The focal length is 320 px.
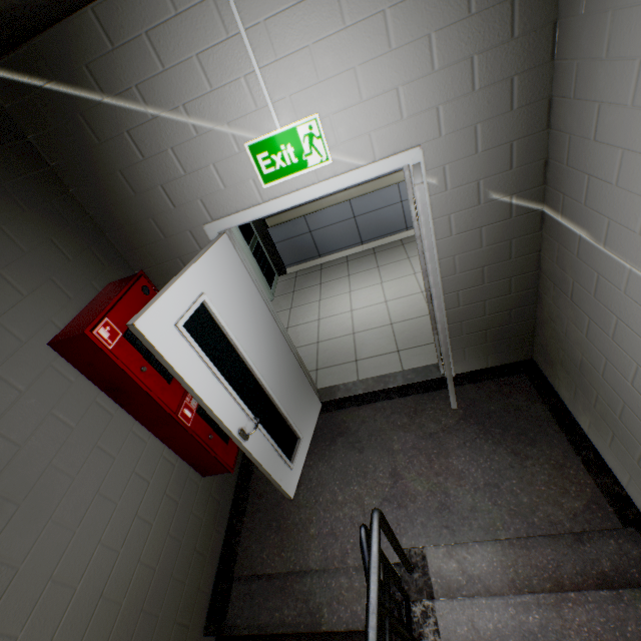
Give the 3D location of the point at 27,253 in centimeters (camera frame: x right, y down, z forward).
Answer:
(-165, -38, 181)

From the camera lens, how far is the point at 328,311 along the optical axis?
4793 mm

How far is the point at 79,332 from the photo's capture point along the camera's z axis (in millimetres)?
1758

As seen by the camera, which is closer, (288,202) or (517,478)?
(288,202)

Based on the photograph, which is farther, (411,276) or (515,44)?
(411,276)

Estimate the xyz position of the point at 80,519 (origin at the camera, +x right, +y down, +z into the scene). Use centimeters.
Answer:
(-129, 107, 172)

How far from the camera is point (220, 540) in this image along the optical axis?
8.90 ft

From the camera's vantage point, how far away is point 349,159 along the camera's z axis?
2.03m

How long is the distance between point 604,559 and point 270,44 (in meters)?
3.33

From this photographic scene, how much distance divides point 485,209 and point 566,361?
131cm

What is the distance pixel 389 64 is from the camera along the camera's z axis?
5.68ft

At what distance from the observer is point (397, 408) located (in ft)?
10.3

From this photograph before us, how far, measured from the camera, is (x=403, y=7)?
159 cm

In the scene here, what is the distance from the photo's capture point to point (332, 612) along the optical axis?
2.14 meters

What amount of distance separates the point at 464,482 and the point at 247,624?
6.07 feet

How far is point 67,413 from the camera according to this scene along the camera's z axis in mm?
1796

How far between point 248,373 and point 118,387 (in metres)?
0.84

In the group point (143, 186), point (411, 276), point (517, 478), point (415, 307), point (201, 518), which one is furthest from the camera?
point (411, 276)

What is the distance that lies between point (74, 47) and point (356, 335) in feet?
11.3

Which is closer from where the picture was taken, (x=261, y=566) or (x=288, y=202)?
(x=288, y=202)

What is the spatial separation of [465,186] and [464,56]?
0.69m

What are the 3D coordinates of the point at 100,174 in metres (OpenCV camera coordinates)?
(-1.45, -0.96, 2.11)

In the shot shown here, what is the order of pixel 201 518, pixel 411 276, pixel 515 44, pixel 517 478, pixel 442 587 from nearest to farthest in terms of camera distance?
pixel 515 44 → pixel 442 587 → pixel 517 478 → pixel 201 518 → pixel 411 276
